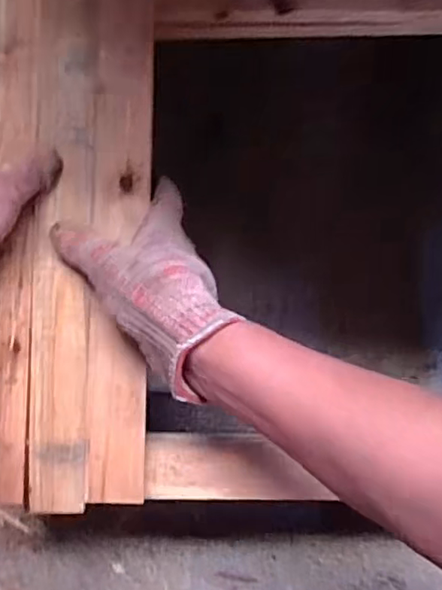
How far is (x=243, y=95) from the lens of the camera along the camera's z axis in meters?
0.588

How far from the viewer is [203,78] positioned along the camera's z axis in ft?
1.892

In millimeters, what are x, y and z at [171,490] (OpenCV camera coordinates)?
(-39, 146, 430)

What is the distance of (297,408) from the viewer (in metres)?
0.312

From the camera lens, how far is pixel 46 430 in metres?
0.391

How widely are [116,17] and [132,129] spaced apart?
87mm

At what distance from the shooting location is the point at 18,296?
39.9 centimetres

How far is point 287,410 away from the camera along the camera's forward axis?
31.5 centimetres

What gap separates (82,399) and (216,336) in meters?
0.122

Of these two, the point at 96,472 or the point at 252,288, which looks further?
the point at 252,288

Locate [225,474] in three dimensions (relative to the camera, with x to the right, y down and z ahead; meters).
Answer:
(0.001, 0.133, 0.434)

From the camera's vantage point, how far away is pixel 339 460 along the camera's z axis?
1.002 ft

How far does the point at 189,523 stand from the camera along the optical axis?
1.887 feet

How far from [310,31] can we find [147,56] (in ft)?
0.479

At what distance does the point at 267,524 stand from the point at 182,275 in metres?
0.334

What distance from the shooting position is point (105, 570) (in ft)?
1.835

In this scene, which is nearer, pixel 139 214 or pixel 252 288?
pixel 139 214

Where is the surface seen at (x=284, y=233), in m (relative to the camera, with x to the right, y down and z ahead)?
(0.062, -0.063, 0.612)

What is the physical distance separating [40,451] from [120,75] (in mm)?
277

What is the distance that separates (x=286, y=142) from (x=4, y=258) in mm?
324
